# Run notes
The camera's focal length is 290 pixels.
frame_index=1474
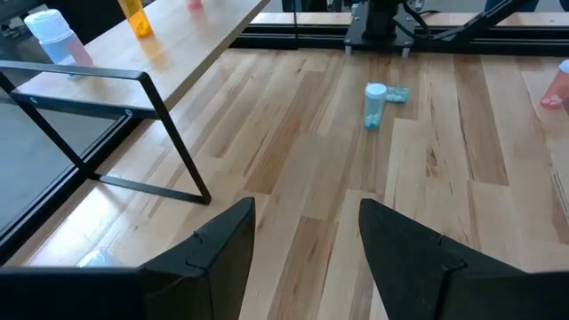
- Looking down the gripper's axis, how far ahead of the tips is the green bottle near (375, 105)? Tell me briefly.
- Around 0.293 meters to go.
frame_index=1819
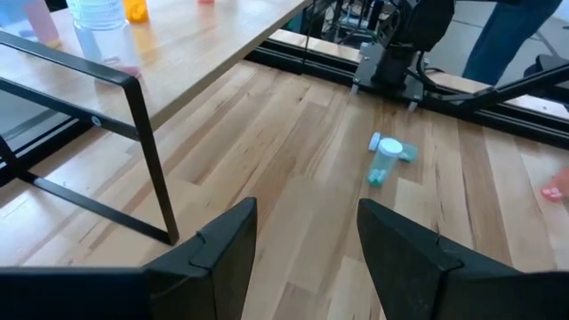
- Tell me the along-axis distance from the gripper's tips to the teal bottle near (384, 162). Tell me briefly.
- The teal bottle near (384, 162) is 0.229 meters ahead.
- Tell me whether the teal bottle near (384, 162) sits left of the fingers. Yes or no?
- no
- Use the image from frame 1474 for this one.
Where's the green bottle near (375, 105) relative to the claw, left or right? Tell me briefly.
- Pretty sure it's right.
